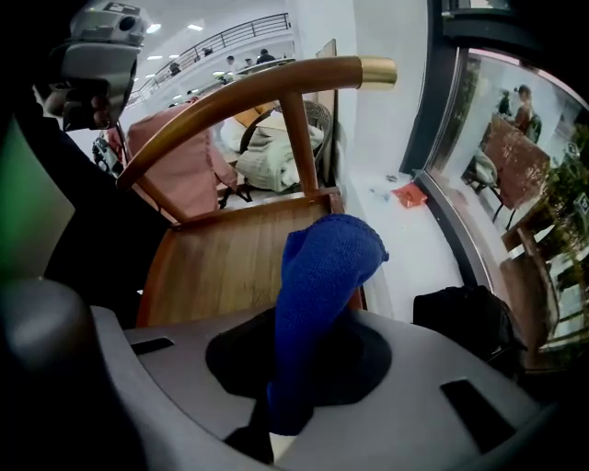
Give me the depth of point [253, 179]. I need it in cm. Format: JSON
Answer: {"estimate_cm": 59.9}
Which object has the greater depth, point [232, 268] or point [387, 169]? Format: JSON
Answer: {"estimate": "point [387, 169]"}
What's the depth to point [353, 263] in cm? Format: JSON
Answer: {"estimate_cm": 6.5}
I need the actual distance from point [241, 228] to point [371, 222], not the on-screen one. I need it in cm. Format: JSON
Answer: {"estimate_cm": 42.9}
